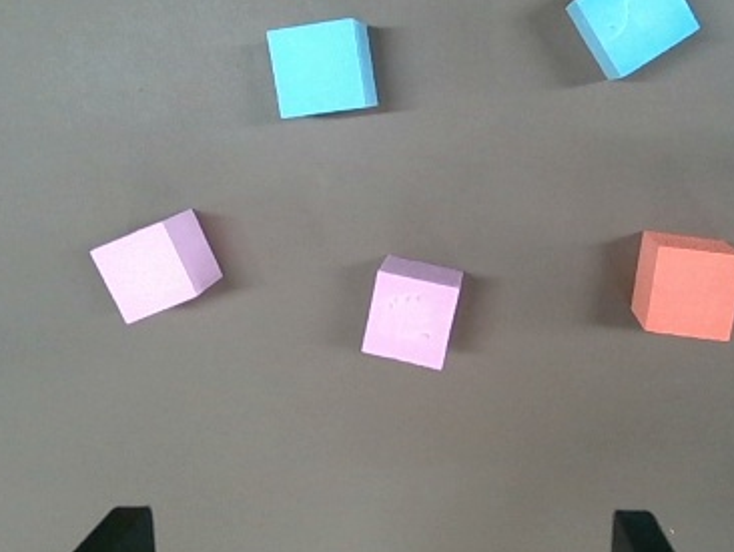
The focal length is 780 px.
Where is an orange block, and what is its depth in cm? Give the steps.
Pixel: (690, 278)
Edges: (681, 334), (696, 237)
Size in pixels = sqrt((696 - 681)^2 + (334 - 237)^2) = 98 px
Real size: about 6.9 cm
Distance = focal length * real size / size in pixels = 780 * 6.9 / 98 = 54.9 cm
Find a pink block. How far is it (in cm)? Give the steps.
Pixel: (159, 263)
Edges: (109, 288), (209, 245)
Size in pixels = sqrt((209 - 109)^2 + (288 - 245)^2) = 109 px
Real size: about 7.9 cm
Distance = focal length * real size / size in pixels = 780 * 7.9 / 109 = 56.5 cm
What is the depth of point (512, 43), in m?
0.569
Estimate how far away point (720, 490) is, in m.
0.633
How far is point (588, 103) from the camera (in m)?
0.574
